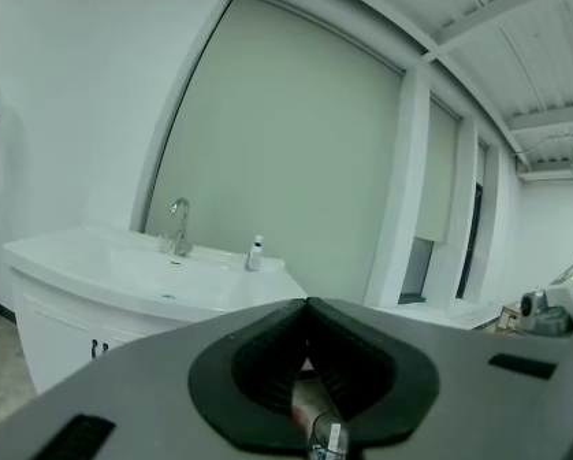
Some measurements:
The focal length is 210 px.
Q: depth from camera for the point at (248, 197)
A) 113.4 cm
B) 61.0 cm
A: A
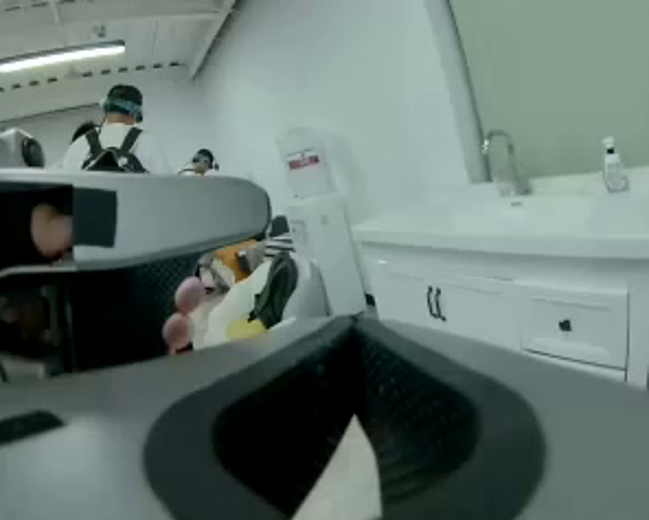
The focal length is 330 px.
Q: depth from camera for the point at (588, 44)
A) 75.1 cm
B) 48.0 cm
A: A
